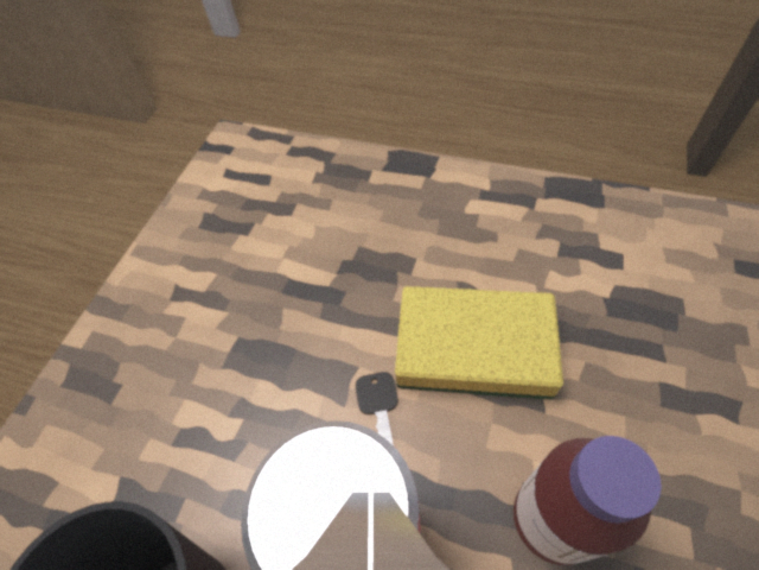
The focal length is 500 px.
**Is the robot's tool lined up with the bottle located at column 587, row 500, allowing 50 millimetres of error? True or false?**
False

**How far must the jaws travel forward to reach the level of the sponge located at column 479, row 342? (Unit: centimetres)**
20.4 centimetres

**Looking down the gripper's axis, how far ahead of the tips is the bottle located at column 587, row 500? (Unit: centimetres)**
7.2 centimetres

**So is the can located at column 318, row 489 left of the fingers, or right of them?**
Left

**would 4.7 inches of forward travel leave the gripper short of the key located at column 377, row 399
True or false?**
True

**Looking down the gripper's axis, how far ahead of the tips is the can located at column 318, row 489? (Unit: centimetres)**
6.8 centimetres

